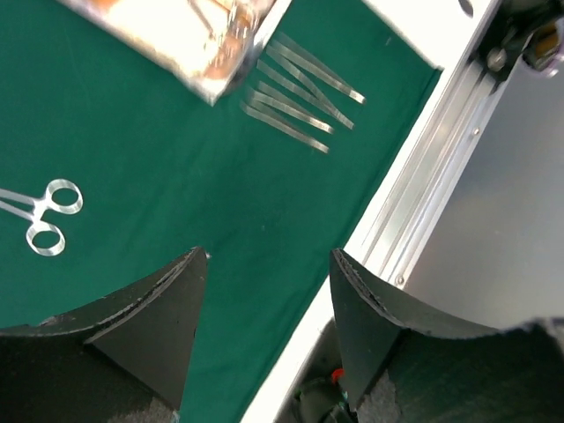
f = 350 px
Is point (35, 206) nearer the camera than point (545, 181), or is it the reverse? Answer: point (35, 206)
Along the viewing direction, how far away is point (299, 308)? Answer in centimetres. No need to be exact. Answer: 42 cm
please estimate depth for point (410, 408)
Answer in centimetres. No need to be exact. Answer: 6 cm
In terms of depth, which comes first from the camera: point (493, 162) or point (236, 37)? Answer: point (236, 37)
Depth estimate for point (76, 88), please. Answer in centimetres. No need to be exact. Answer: 33 cm
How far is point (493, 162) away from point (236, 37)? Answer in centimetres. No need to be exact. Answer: 40 cm
